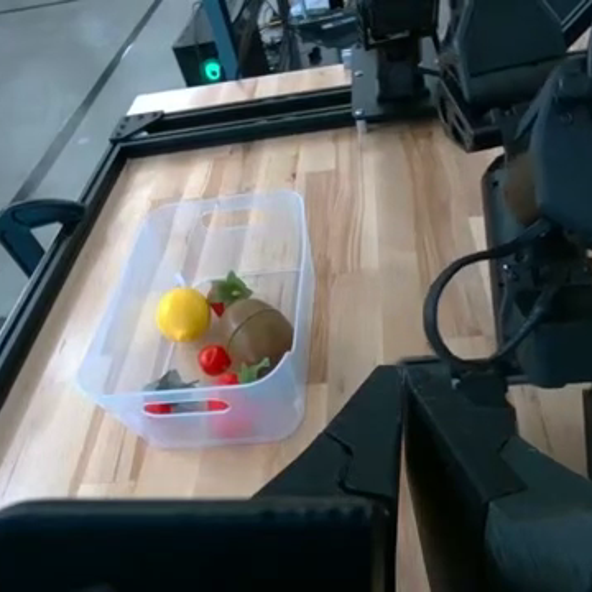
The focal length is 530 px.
Prompt: Bucketing x into two bins where bin 0 is the right half, which does the yellow lemon at (183, 309) fall in, column 1 or column 0?
Response: column 1

Prompt: Suppose the picture is shown in a mirror. Does the yellow lemon at (183, 309) then appear on the left?
Response: no

